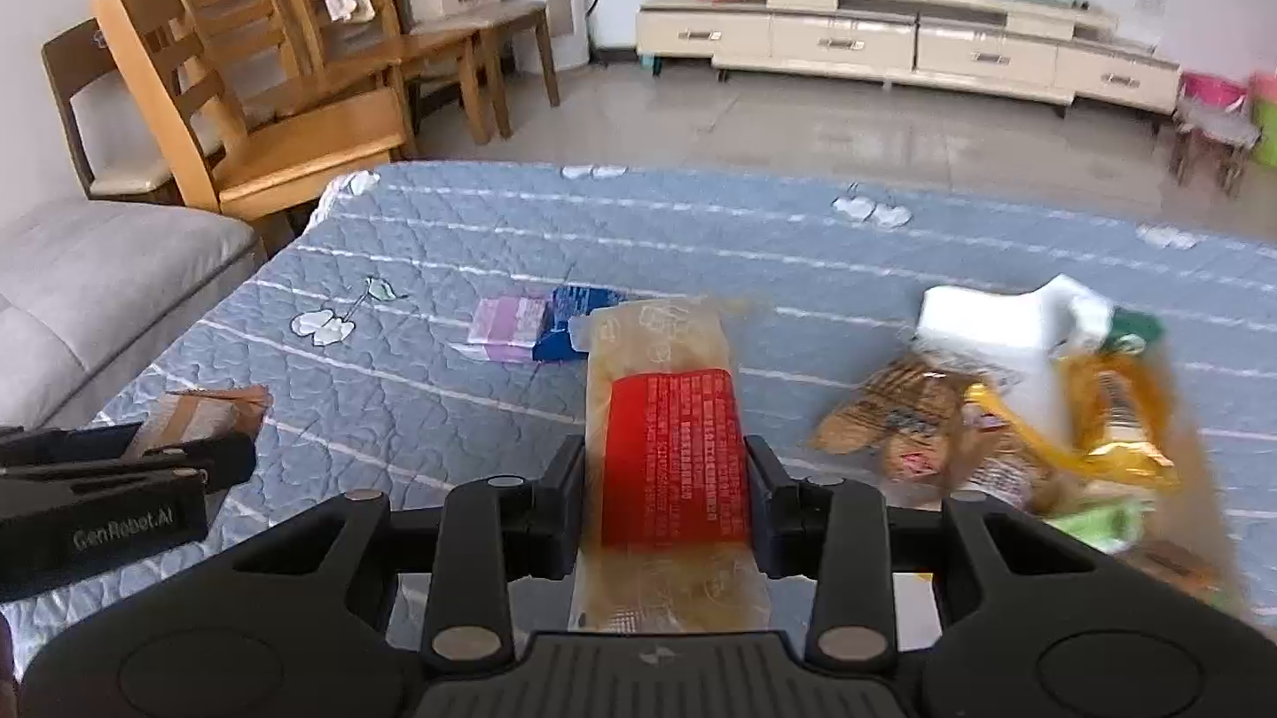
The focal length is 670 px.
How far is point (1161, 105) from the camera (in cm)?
196.5
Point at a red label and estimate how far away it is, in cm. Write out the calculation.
Location: (673, 473)
Endpoints: (604, 460), (743, 455)
Size in pixels = √((743 - 604)² + (460 - 455)²) = 139 px
True size ≈ 2.7 cm
Distance from the camera = focal length × true size / size in pixels = 670 × 2.7 / 139 = 13.0 cm
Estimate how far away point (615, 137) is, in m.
2.05
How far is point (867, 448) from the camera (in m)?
0.31
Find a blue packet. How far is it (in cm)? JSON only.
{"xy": [555, 349], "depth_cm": 40.0}
